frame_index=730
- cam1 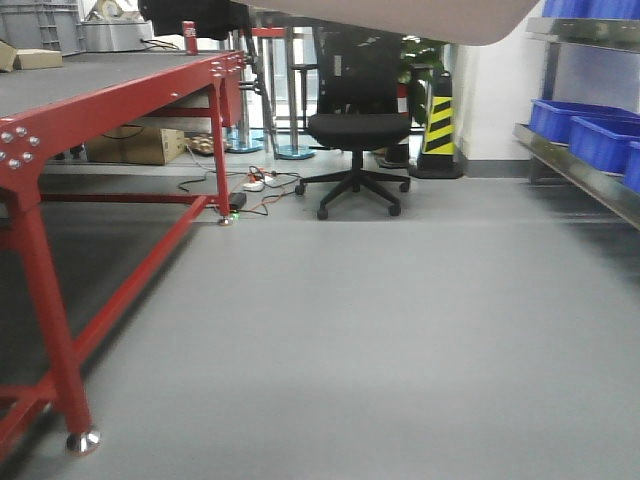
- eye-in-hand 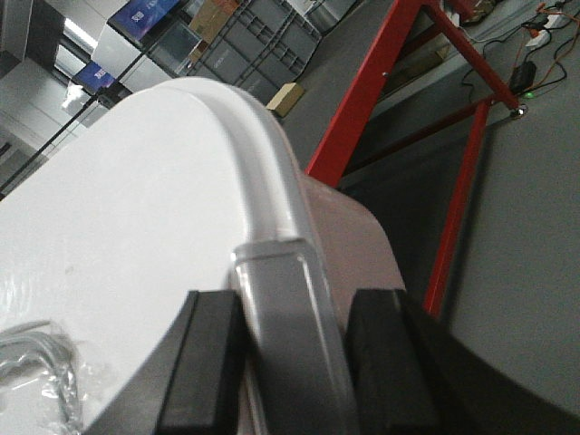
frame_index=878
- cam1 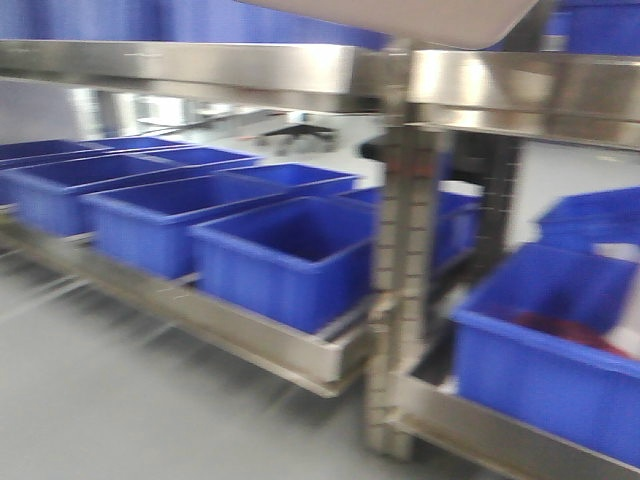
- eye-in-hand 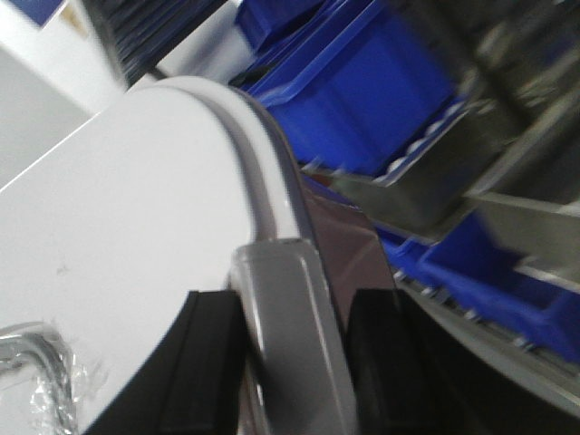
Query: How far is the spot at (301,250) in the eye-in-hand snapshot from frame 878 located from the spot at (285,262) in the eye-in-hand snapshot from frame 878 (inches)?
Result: Roughly 0.2 inches.
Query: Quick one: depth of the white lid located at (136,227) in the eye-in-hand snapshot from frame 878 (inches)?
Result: Approximately 7.1 inches.
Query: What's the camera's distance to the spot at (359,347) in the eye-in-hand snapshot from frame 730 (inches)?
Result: The spot at (359,347) in the eye-in-hand snapshot from frame 730 sits about 3.6 inches away.
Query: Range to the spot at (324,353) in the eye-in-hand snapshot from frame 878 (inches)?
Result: 3.7 inches.
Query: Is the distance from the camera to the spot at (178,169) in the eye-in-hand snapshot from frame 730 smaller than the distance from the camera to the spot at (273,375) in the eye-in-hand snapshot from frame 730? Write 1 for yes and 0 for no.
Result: 0
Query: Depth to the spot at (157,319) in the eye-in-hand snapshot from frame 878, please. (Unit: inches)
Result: Its depth is about 6.6 inches.
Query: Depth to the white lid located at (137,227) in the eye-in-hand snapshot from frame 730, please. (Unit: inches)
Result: That's 5.8 inches.
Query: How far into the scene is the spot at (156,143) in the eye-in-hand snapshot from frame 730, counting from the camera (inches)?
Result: It's roughly 6.2 inches from the lens.
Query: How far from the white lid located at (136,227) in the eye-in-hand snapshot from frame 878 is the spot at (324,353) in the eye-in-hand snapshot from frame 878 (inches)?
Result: About 4.5 inches.
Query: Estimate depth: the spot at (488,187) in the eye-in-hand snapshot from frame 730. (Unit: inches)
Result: I'd estimate 67.9 inches.
